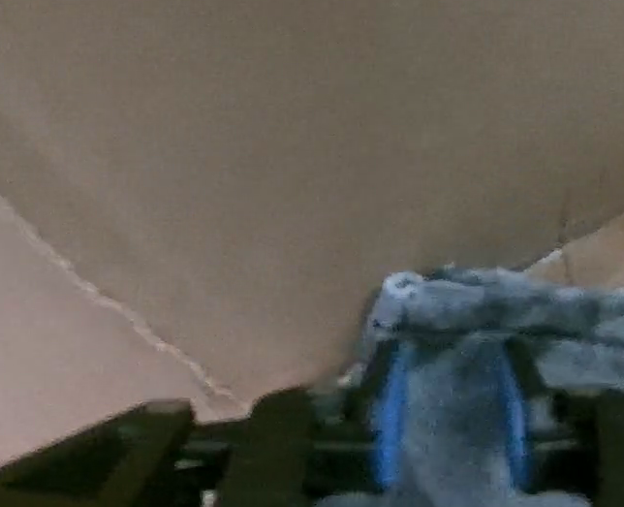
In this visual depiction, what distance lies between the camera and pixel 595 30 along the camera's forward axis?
12.8cm

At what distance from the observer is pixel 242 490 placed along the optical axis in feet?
0.260

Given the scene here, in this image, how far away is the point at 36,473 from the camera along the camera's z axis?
0.083 metres

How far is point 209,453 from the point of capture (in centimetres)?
9.5

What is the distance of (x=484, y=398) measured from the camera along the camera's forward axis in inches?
6.49

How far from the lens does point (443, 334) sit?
171 mm
